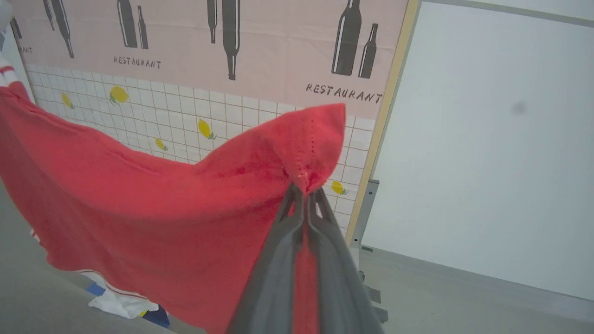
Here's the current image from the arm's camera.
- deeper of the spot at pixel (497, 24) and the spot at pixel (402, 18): The spot at pixel (497, 24).
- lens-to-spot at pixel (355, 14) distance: 47.3 cm.
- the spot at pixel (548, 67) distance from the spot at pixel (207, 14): 86.0 cm.
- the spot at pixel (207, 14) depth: 55.1 cm.
